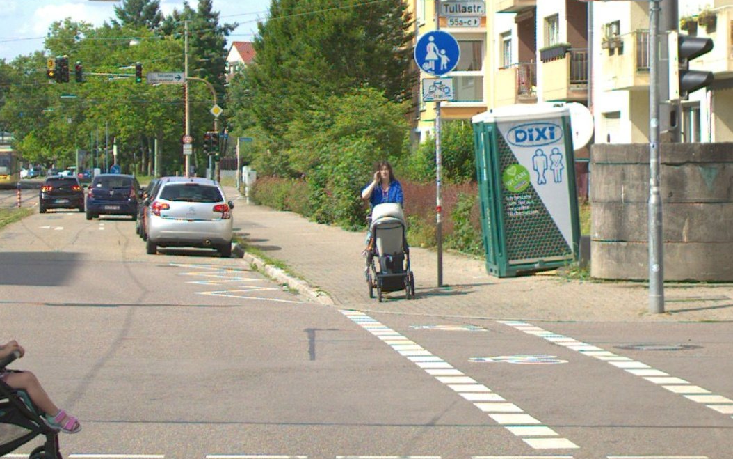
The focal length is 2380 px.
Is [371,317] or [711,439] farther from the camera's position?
[371,317]

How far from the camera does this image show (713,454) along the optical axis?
1288cm

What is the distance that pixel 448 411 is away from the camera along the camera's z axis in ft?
48.8

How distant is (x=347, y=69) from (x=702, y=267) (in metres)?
50.7

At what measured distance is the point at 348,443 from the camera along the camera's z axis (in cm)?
1327

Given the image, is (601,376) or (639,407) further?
(601,376)

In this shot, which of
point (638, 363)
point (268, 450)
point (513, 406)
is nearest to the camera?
point (268, 450)

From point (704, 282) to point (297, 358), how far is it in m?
10.9

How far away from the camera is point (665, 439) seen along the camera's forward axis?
13.5 meters

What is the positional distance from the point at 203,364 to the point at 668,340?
521 centimetres

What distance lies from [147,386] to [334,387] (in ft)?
4.30

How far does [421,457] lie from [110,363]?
656 centimetres

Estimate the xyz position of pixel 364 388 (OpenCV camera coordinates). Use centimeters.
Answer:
(-1, 110, 1674)

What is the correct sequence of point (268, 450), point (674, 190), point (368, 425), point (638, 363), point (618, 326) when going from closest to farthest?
point (268, 450) < point (368, 425) < point (638, 363) < point (618, 326) < point (674, 190)

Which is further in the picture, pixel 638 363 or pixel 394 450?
pixel 638 363

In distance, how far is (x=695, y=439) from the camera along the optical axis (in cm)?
1358

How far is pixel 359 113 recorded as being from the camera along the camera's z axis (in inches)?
2964

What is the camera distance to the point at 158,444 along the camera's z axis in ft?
43.0

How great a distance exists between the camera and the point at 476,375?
17.8 metres

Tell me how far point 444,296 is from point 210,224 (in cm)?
1751

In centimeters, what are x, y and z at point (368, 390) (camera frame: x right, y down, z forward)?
(2, 111, 1651)

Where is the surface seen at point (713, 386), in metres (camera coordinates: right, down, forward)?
(2.47, 1.11, 17.09)

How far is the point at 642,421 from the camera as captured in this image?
14479 millimetres
